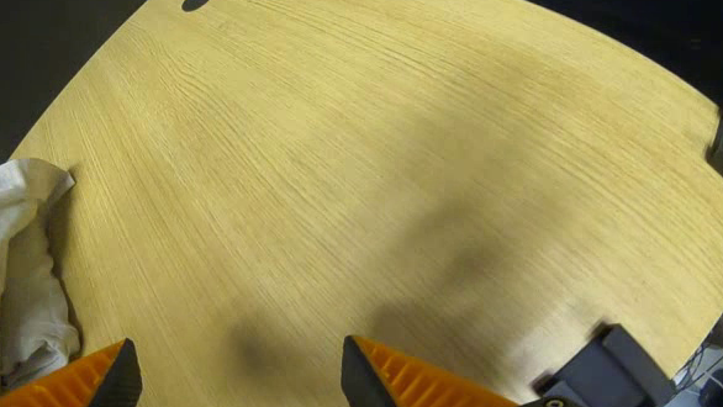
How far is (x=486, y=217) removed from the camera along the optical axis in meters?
0.22

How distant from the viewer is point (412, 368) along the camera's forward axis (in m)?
0.13

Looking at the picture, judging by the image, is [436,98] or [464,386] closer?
[464,386]

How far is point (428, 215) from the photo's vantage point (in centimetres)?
23.3

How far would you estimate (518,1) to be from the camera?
0.26 metres

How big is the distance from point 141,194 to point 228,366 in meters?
0.20

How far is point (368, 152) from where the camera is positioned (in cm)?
26.0

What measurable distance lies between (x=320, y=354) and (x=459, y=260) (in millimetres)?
101

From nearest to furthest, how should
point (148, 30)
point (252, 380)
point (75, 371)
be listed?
point (75, 371), point (252, 380), point (148, 30)

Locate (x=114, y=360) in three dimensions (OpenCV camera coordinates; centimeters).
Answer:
(-8.3, 6.7, 11.1)

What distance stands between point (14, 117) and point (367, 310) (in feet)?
2.04

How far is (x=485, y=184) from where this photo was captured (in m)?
0.23

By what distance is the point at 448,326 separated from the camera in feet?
0.68

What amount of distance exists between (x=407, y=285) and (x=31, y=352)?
32.4 cm

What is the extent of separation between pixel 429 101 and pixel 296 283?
0.16m

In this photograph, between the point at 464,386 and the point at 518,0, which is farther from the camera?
the point at 518,0

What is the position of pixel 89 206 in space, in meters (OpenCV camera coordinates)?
(-0.281, 0.008, 0.341)

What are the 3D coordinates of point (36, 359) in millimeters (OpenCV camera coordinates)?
(-278, 177, 244)

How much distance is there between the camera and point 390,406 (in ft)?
0.34

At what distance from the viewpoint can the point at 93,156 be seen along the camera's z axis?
1.210 feet

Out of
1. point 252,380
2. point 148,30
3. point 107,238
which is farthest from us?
point 148,30

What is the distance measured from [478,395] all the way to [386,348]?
4.5 cm

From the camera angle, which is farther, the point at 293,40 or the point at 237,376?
the point at 293,40
